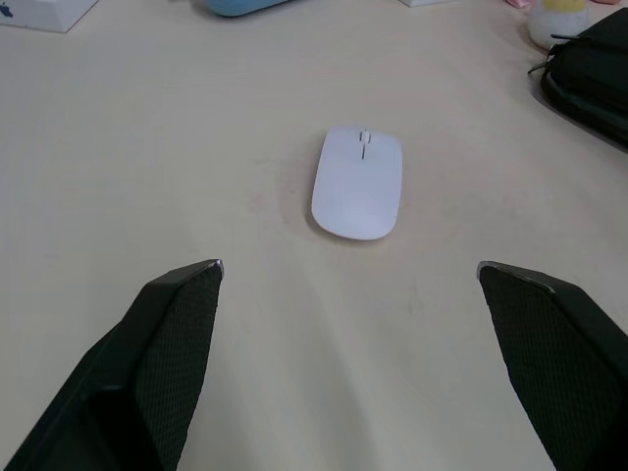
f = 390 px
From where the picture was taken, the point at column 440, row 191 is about 27.6cm away.
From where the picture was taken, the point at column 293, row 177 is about 26.9cm away.
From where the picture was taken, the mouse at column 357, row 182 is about 25.6cm away.
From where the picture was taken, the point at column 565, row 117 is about 36.4cm away.
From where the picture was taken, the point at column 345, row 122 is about 32.0cm away.
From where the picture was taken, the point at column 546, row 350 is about 7.3cm away.
